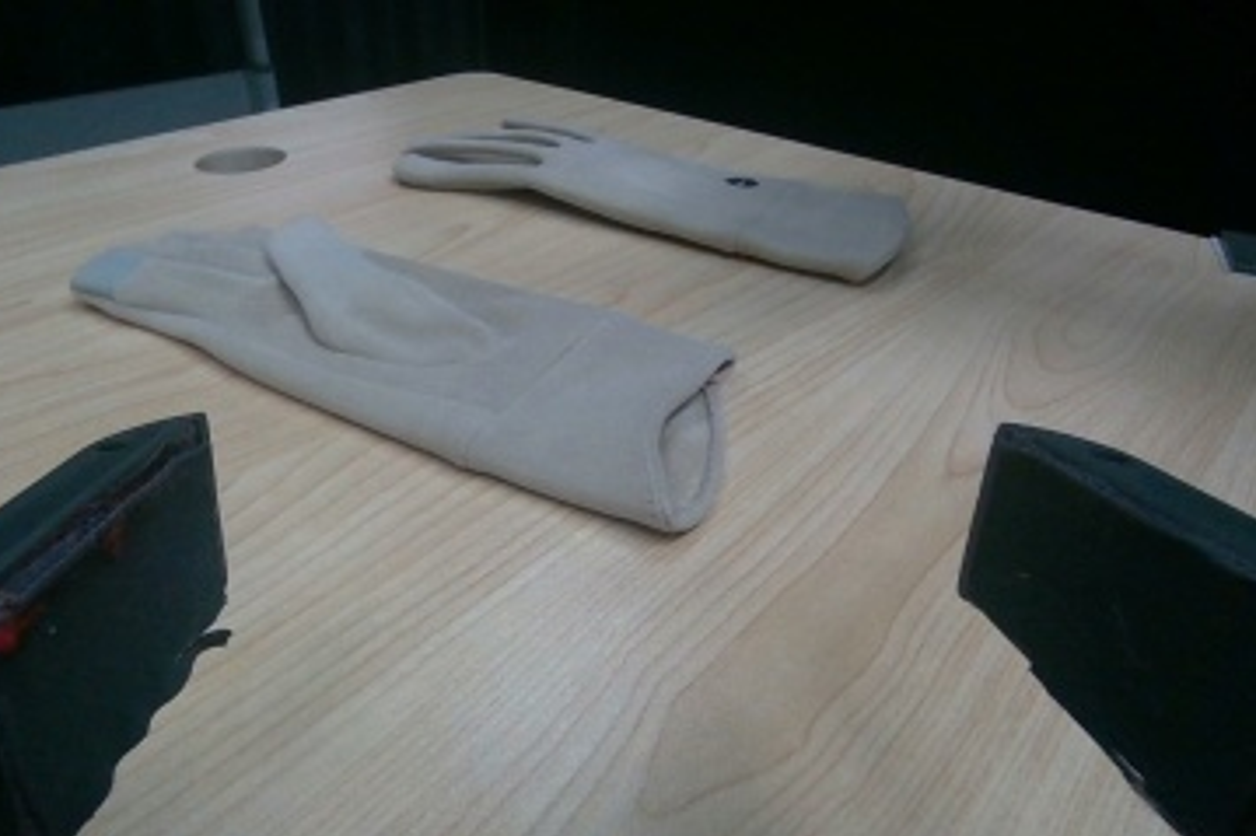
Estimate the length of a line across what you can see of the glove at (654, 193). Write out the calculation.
True size ≈ 23.6 cm
Edges: (418, 145), (898, 244)
Size in pixels = √((898 - 418)² + (244 - 145)²) = 490 px
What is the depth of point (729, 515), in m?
0.19
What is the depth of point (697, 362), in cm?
24.5
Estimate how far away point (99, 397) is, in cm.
23.3
